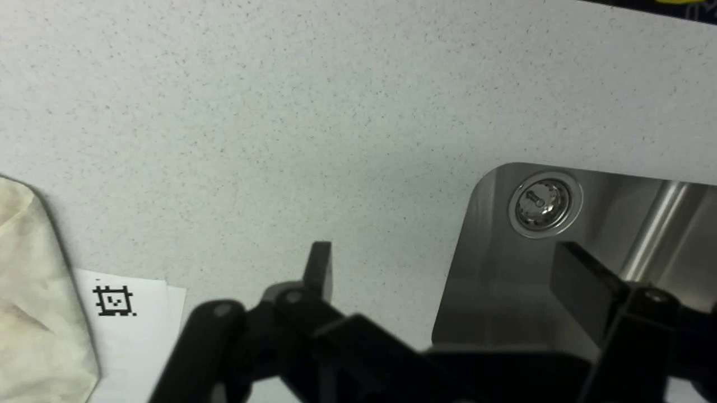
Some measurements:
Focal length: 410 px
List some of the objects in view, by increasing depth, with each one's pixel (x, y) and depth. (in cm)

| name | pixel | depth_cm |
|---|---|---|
| beige cloth | [47, 354] | 45.9 |
| white paper sheet | [135, 323] | 46.4 |
| stainless steel sink | [662, 234] | 62.2 |

